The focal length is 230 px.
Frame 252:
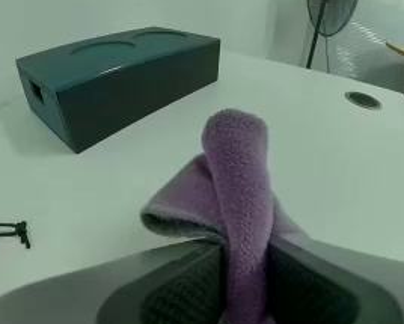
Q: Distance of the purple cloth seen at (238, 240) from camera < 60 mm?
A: No
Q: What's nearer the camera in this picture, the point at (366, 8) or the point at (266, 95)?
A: The point at (266, 95)
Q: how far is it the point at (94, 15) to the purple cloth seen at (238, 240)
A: Around 439 mm
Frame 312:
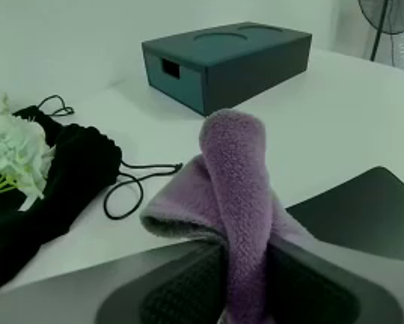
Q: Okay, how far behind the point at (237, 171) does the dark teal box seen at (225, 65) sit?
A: Around 129 mm
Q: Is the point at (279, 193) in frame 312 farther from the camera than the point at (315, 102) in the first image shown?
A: No
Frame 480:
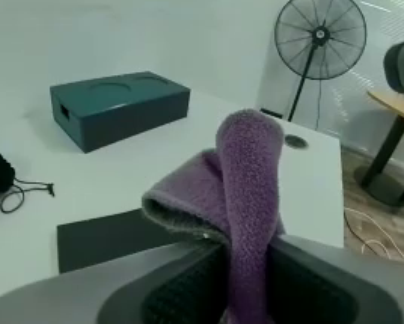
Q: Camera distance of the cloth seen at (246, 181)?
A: Around 103 mm
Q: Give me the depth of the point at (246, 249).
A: Around 101 mm
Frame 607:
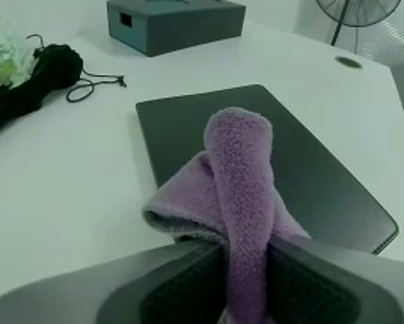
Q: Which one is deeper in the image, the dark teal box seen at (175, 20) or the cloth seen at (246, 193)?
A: The dark teal box
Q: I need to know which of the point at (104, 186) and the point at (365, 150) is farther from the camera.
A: The point at (365, 150)
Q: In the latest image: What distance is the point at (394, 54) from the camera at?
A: Around 1550 mm
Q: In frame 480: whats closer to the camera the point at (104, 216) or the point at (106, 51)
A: The point at (104, 216)
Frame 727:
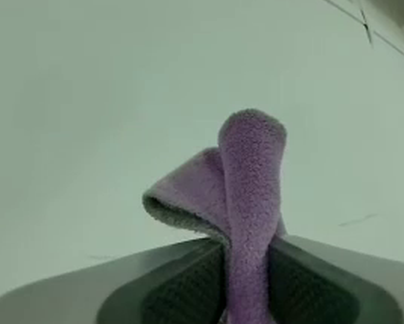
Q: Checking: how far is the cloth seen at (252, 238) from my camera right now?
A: Around 102 mm
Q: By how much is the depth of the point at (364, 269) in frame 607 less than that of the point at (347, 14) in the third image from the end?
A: 1257 mm
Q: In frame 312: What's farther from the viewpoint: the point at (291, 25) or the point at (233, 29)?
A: The point at (291, 25)
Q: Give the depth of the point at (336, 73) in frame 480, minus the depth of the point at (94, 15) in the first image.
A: 1245 mm
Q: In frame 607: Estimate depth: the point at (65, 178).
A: Around 177 mm
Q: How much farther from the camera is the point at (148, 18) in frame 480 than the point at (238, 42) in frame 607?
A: 145 mm
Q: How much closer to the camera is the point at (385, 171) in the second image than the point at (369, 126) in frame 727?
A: 662 mm
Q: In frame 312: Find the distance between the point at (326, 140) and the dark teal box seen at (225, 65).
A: Around 139 mm
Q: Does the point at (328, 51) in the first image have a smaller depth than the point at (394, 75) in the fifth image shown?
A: No
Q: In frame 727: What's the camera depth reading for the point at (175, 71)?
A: Around 549 mm
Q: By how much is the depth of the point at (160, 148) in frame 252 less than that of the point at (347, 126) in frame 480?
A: 1848 mm
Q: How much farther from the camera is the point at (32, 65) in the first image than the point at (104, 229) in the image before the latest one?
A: 67 mm
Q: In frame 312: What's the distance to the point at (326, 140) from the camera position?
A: Around 219 mm
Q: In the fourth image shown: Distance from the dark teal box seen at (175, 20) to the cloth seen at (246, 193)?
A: Around 333 mm
